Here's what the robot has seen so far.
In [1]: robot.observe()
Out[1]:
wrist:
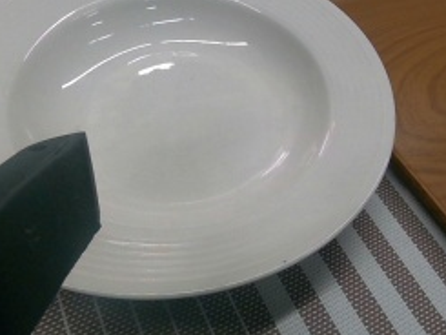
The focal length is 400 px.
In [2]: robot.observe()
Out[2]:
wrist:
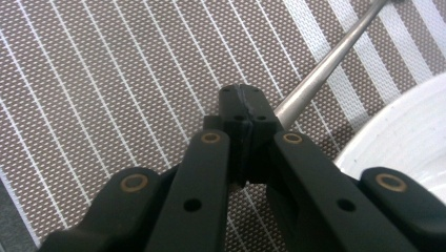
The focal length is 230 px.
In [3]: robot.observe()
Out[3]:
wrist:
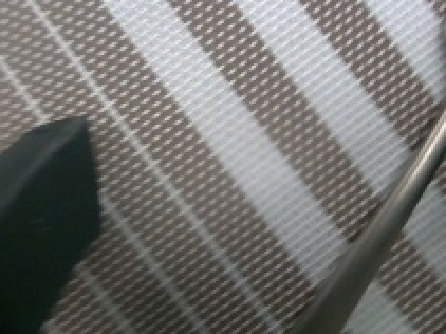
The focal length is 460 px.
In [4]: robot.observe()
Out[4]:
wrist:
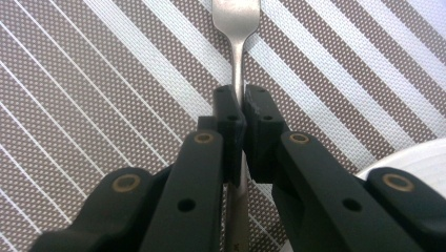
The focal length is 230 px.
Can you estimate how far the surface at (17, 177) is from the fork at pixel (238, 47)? about 121 mm
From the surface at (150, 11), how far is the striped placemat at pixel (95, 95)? about 52 mm
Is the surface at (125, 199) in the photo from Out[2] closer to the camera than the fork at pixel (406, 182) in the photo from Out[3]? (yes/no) yes
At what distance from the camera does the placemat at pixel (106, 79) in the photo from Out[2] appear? about 102 mm
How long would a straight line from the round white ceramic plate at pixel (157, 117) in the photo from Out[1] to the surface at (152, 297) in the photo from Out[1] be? about 107 mm
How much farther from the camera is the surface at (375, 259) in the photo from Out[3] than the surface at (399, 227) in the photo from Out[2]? 41 mm
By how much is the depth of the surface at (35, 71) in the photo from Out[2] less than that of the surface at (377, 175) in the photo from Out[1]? 65 mm
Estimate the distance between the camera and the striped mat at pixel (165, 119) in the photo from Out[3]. about 98 mm
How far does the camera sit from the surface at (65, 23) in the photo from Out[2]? about 102 mm
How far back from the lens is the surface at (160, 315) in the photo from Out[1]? about 162 mm
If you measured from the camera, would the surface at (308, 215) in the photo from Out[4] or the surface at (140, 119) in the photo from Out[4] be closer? the surface at (308, 215) in the photo from Out[4]
